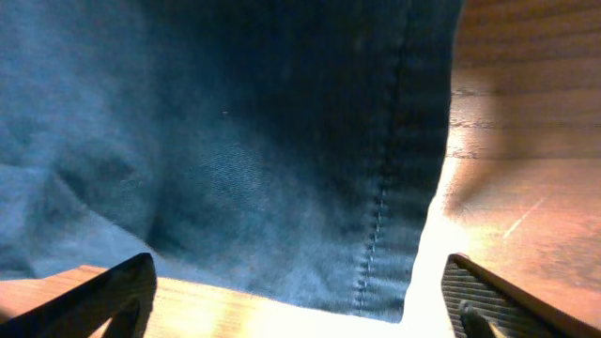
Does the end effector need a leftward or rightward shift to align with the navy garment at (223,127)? Looks like left.
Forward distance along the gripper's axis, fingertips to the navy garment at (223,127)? Something like 0.024 m.
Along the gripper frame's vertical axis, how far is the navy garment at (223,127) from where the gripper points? The gripper should go 0.042 m up.
